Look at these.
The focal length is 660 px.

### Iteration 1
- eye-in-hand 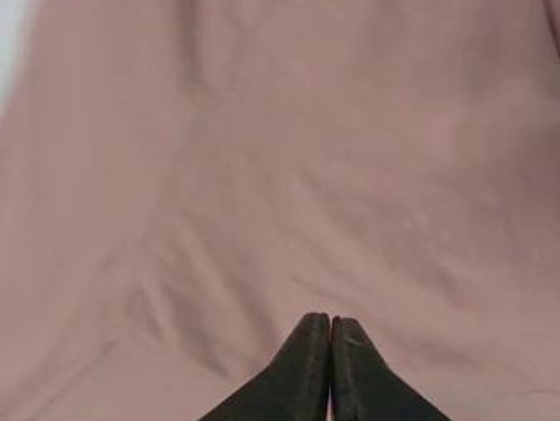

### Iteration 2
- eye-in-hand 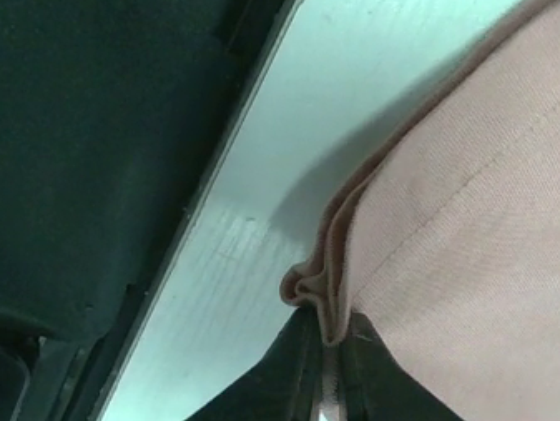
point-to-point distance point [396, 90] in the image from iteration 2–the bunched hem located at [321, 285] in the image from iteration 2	46mm.
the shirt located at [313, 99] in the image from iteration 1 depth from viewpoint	213mm.
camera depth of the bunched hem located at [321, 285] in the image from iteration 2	147mm.
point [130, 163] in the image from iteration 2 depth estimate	151mm.
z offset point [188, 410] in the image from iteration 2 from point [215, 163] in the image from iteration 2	39mm.
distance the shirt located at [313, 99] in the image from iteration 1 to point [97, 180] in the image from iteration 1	114mm.
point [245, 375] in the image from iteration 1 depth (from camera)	320mm.
